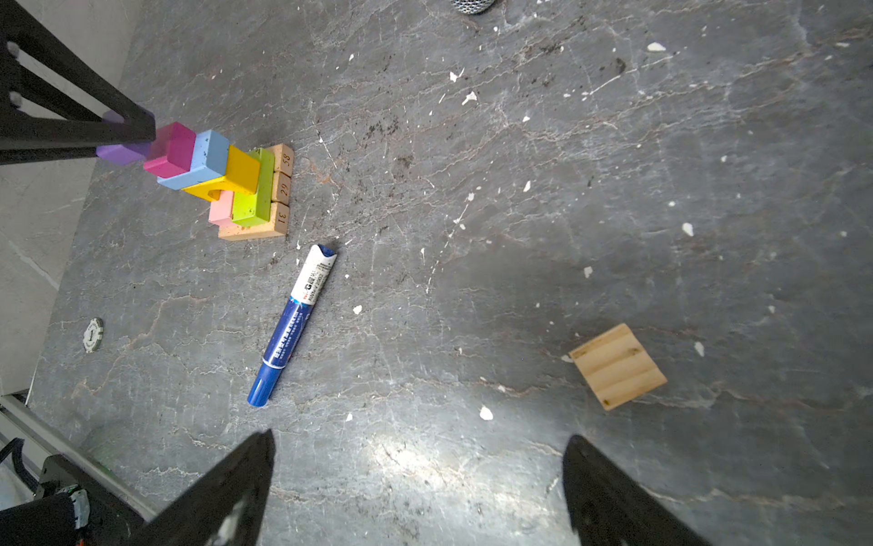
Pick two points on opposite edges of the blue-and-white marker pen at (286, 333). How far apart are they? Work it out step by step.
Real size ≈ 12.9 cm
Opposite edges: (254, 406), (326, 247)
Apparent size = sqrt((326 - 254)^2 + (406 - 247)^2) = 175 px
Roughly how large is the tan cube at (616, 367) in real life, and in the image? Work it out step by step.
Real size ≈ 3.0 cm
Opposite edges: (589, 385), (644, 350)
Apparent size = sqrt((644 - 589)^2 + (385 - 350)^2) = 65 px
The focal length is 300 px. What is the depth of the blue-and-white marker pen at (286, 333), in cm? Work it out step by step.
Distance from the camera = focal length * real size / apparent size = 300 * 12.9 / 175 = 22.1 cm
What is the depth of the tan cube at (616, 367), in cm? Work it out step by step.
Distance from the camera = focal length * real size / apparent size = 300 * 3.0 / 65 = 13.8 cm
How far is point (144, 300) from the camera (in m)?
0.352
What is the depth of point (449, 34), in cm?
24.1
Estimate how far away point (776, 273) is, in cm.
14.2
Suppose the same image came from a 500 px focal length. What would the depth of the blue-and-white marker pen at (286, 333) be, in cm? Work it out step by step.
Distance from the camera = focal length * real size / apparent size = 500 * 12.9 / 175 = 36.9 cm
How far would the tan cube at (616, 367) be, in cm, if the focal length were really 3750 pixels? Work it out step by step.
Distance from the camera = focal length * real size / apparent size = 3750 * 3.0 / 65 = 173.1 cm
